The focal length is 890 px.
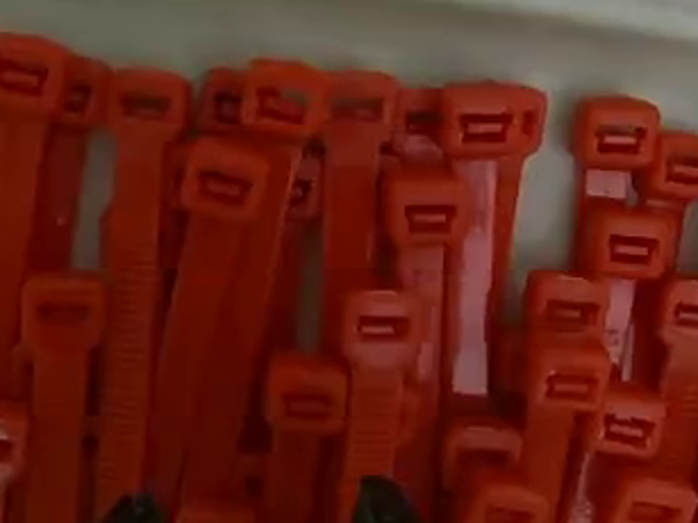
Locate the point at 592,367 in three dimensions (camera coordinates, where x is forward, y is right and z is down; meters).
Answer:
(0.107, 0.028, 0.012)

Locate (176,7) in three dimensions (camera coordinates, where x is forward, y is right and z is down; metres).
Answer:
(0.102, -0.021, -0.030)

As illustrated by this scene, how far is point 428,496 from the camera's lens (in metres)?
0.115

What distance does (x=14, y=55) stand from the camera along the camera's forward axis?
0.095 m

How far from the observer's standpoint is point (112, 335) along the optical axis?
0.344ft

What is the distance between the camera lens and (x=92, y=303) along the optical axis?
102 millimetres

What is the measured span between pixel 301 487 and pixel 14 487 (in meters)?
0.035

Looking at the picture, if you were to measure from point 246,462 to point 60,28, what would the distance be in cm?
5.7

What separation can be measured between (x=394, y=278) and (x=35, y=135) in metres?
0.046

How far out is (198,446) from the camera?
0.109 meters

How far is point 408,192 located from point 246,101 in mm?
21

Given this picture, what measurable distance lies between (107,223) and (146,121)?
0.013 m

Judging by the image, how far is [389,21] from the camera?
4.20 inches

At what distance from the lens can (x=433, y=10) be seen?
0.107m

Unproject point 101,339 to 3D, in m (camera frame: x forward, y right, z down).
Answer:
(0.104, -0.030, 0.009)

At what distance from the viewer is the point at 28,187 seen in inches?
3.93

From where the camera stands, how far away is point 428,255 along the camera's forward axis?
0.110 meters

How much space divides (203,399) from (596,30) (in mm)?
66
